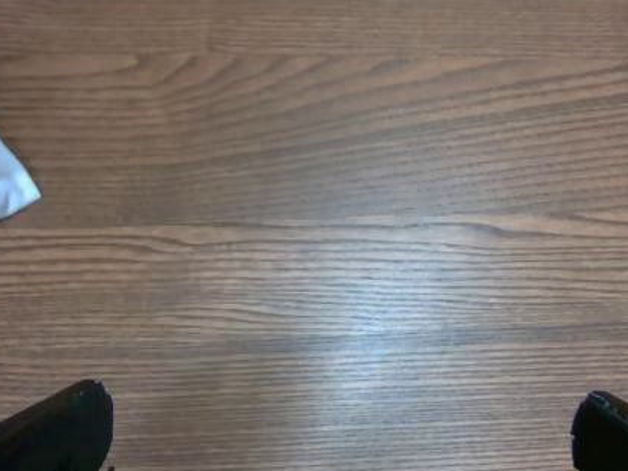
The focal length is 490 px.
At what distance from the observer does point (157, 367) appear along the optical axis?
0.28 m

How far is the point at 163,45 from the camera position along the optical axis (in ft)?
1.12

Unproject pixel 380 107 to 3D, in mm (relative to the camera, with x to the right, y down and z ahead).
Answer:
(46, -87, 332)

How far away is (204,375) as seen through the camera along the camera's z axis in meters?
0.28

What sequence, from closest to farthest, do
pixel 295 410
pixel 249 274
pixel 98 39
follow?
pixel 295 410 < pixel 249 274 < pixel 98 39

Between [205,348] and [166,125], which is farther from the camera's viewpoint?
[166,125]

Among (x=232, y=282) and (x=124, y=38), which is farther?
(x=124, y=38)

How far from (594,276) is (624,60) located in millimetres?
173

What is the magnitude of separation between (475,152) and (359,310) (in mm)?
134

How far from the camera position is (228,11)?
350 mm

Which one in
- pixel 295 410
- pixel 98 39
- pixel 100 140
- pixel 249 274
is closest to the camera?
pixel 295 410

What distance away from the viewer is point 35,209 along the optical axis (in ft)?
1.00

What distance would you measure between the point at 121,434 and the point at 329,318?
0.422 ft

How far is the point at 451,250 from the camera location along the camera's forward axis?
304mm

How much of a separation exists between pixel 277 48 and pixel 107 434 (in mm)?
297

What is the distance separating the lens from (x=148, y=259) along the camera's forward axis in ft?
0.98

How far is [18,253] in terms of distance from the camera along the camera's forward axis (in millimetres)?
297

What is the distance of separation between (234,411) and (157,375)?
0.05 metres

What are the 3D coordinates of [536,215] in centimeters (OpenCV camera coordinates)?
(14.7, -1.3, 31.2)

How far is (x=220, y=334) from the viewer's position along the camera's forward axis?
28.6 cm

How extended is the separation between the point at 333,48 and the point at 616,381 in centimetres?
28.4

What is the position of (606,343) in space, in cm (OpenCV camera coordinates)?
(18.1, 6.7, 28.9)

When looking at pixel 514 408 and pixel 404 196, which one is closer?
pixel 514 408
